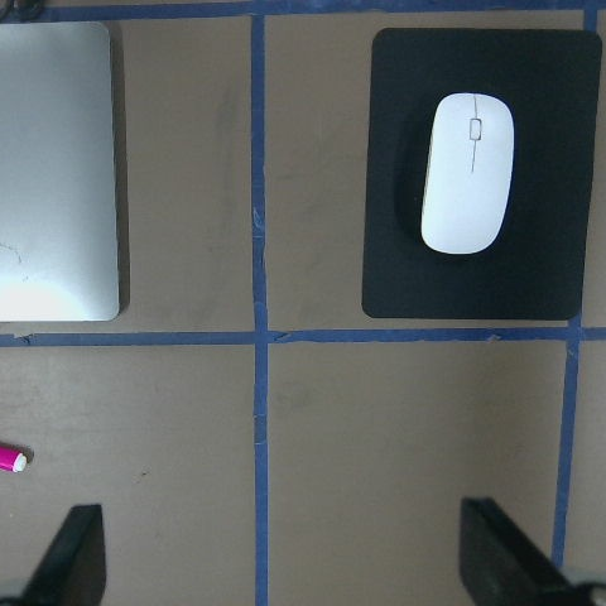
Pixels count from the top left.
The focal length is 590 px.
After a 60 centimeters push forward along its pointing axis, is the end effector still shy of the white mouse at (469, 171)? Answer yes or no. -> no
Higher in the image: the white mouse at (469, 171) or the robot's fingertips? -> the white mouse at (469, 171)
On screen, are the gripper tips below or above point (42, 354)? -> below
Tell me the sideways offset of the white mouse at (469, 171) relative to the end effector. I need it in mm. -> right by 150
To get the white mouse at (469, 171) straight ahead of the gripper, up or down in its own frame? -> up
